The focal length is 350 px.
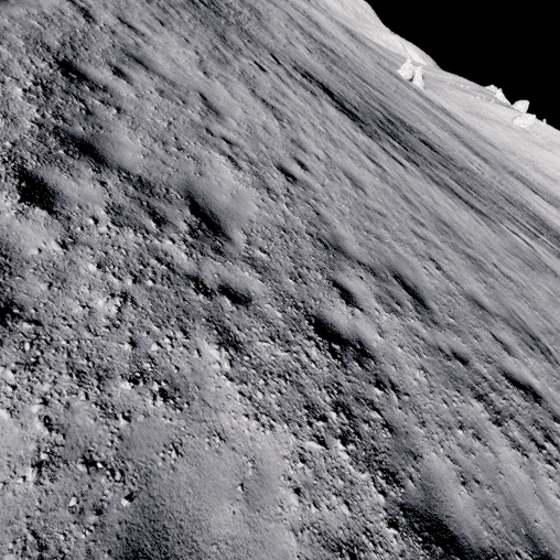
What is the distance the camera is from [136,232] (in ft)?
13.0

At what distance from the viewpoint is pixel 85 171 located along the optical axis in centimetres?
418

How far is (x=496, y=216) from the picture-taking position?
57.7 ft

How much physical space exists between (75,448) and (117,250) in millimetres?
1922

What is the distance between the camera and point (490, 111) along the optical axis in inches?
2825

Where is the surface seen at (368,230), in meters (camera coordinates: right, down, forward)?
(1.93, -1.09, 7.61)

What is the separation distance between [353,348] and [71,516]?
3.32 meters

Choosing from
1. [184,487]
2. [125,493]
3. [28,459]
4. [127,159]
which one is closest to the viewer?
[28,459]

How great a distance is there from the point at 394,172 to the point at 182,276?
10871 mm

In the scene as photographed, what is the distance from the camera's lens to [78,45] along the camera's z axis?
625cm

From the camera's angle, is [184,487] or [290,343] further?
[290,343]

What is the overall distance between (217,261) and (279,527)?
9.01ft

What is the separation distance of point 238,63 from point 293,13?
37437mm

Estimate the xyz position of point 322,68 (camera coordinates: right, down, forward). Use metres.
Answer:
(2.73, -13.63, 21.91)

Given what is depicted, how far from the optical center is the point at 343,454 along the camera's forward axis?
3486mm

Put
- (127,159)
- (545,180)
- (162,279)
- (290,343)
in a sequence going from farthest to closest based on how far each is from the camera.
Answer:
(545,180) > (127,159) > (290,343) > (162,279)

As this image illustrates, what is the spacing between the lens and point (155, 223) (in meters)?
4.25

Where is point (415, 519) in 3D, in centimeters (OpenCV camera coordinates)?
(126, 223, 343)

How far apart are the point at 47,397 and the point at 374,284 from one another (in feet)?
16.0

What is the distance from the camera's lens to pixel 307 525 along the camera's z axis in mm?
2879

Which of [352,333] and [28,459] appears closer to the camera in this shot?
[28,459]

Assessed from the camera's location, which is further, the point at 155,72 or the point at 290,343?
the point at 155,72

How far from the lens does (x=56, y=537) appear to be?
82.7 inches
